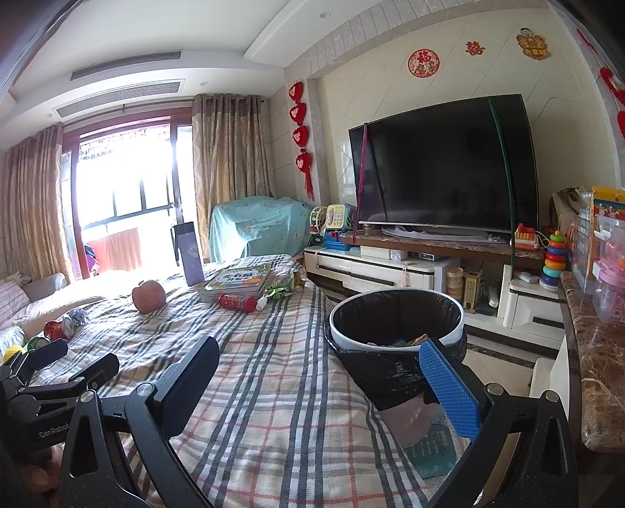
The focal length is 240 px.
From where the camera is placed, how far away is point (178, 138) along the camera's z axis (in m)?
2.222

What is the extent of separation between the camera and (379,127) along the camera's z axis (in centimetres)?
136.4

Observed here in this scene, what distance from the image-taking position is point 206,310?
480 mm

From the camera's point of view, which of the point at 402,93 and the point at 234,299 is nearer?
the point at 234,299

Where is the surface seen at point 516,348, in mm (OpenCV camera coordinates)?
(942, 377, 799)

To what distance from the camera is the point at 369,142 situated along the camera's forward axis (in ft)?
4.783

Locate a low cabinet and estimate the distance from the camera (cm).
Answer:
(384, 275), 139.1 cm

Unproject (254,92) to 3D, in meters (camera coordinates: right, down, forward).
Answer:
(-0.805, -2.235, 2.389)

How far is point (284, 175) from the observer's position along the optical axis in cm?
273.7

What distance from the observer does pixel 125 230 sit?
2.949m

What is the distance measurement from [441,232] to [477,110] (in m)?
0.740

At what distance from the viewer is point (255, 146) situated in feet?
8.684

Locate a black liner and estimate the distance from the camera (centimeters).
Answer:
(395,324), 43.7 centimeters

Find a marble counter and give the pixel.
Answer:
[598,371]

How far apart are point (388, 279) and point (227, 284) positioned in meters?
1.031

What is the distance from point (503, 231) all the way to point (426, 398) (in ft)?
3.611

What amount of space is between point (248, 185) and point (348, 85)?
1.655 meters

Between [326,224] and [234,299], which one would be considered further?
[326,224]

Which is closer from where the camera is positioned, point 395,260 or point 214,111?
point 395,260

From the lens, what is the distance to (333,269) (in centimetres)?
177.0
